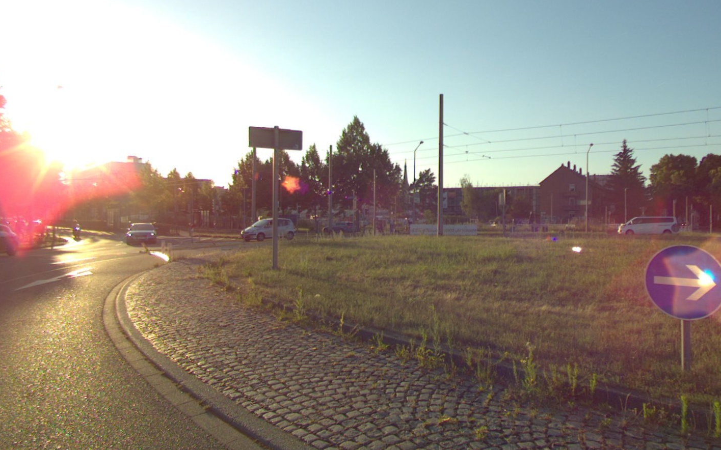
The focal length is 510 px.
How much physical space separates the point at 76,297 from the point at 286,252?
26.2ft

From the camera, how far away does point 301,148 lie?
1191cm

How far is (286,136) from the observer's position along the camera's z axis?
11703 mm

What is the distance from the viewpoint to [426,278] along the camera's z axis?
929 cm

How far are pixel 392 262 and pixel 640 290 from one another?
6.25 metres

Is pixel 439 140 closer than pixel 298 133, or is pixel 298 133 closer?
pixel 298 133

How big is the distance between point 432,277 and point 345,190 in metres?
58.0

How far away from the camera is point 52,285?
11.8 metres

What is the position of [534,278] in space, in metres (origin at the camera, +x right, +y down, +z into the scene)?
(3.12, 0.92, 8.98)

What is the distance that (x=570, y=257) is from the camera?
12826 millimetres

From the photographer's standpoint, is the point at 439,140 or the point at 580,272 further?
the point at 439,140

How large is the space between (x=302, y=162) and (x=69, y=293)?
67316mm

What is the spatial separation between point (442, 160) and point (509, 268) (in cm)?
1998

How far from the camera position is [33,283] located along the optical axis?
1225cm

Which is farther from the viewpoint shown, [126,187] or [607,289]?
[126,187]

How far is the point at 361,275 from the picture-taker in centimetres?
1035

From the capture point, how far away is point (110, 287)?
36.3 feet

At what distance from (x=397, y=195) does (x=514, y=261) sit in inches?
2341

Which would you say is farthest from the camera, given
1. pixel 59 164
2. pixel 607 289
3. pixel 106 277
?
pixel 59 164

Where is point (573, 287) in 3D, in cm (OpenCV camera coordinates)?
(333, 95, 777)

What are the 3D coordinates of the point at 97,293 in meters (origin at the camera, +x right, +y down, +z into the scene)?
(-5.08, 1.28, 10.23)

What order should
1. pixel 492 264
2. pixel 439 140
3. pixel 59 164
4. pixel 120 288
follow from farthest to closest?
pixel 59 164, pixel 439 140, pixel 492 264, pixel 120 288

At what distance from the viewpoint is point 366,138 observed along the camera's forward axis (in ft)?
226
